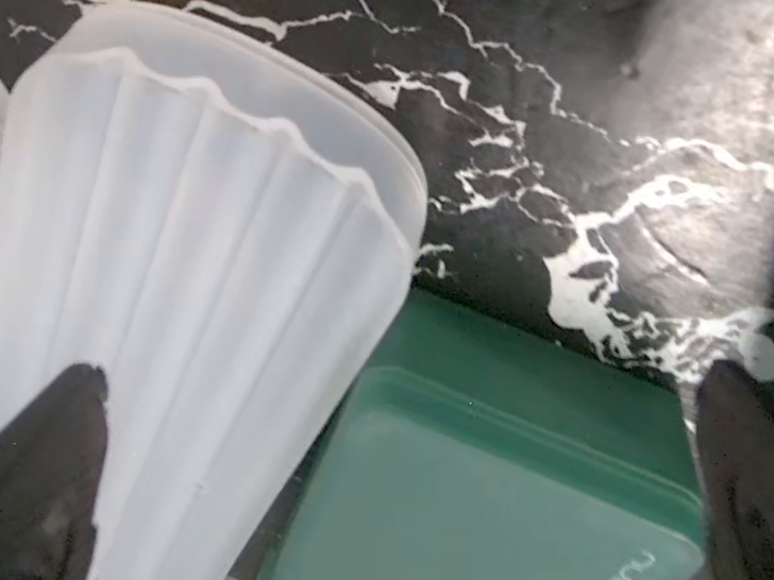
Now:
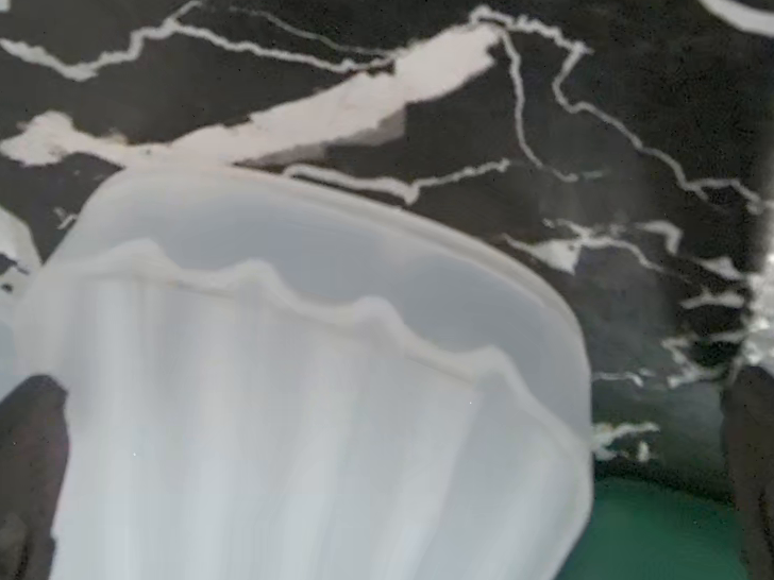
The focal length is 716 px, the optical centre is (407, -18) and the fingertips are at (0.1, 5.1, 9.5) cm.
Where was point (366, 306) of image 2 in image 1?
[278, 121]
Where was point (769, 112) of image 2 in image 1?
out of view
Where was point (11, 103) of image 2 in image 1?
out of view
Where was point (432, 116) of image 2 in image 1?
out of view
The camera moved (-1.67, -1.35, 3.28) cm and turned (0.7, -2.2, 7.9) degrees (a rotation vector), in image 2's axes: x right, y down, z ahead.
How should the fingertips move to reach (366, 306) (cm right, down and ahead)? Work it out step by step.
In image 1: (278, 121)
Lens distortion: small
Corrected for the turn = (278, 121) rotated by (-0.7, 2.2, -7.9) degrees = (327, 144)
Shift in y = 144 − 306 = -162 px
Pixels from centre = 144 − (-18) = 162 px
Depth = (focal length × move down − pixels from centre × move ahead) / shift = (716 × (-1.35) − 162 × 3.28) / (-162) = (-966.6 − 531.36) / (-162) = -1497.96 / (-162) = 9.2 cm
Right of the camera ≈ -0.5 cm
Down from the camera ≈ 3.9 cm
Offset = (right, down, depth) − fingertips = (-0.5, 3.9, 9.2) − (0.1, 5.1, 9.5) = (-0.6, -1.2, -0.3) cm
Between the fingers? maybe
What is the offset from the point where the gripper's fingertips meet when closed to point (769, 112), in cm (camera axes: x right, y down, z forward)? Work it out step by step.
In image 1: out of view, so can't triangulate
Estimated depth ≈ 8.0 cm
Right of the camera = (x − centre x) × depth / focal length = (769 − 407) × 8.0 / 716 = 4.0 cm
Down from the camera = (y − centre y) × depth / focal length = (112 − (-18)) × 8.0 / 716 = 1.5 cm
Offset = (right, down, depth) − fingertips = (4.0, 1.5, 8.0) − (0.1, 5.1, 9.5) = (3.9, -3.6, -1.5) cm
Between the fingers? no
